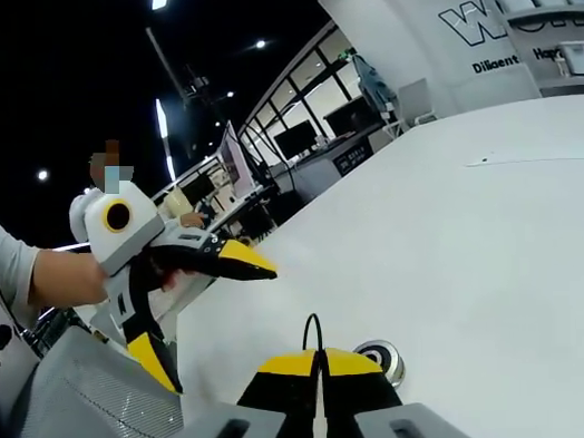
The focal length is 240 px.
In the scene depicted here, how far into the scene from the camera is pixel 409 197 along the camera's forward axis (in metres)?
0.359

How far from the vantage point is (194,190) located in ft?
11.972

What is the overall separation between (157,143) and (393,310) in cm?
461.9

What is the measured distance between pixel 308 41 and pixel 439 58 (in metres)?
2.304

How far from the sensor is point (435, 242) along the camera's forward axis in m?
0.226

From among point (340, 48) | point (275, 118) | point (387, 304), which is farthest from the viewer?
point (275, 118)

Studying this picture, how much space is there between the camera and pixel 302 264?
37.6 centimetres

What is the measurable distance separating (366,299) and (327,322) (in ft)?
0.153

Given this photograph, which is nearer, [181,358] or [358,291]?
[358,291]

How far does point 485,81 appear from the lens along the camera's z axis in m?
0.620

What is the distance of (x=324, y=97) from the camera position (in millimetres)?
3729

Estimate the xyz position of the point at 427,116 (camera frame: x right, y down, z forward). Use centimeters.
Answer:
(120.7, -97.3, 175.3)

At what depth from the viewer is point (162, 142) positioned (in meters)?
3.751

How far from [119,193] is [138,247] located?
0.181ft

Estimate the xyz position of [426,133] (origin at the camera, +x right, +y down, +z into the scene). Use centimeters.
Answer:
(47.5, -32.2, 71.3)

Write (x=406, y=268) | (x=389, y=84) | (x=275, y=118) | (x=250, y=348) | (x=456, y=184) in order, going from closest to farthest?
(x=406, y=268) → (x=250, y=348) → (x=456, y=184) → (x=389, y=84) → (x=275, y=118)

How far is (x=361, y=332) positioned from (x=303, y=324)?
76 mm

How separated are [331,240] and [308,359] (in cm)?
31.6

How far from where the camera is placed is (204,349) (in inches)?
12.03

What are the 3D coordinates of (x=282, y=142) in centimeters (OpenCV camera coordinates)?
(-12.4, -92.6, 273.2)

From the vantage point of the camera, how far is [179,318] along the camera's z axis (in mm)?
493

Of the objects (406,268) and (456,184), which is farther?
(456,184)

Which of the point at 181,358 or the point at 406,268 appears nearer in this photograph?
the point at 406,268
